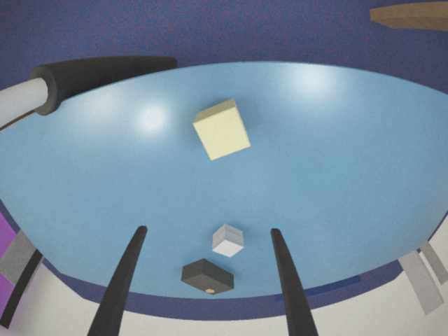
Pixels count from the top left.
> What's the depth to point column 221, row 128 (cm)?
about 21.1 centimetres
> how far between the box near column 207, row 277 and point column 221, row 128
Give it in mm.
about 353 millimetres
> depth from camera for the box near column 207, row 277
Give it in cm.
about 39.9 centimetres
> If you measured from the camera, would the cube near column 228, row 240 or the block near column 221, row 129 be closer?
the block
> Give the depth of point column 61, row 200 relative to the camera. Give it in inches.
about 13.6 inches
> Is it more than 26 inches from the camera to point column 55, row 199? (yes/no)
no
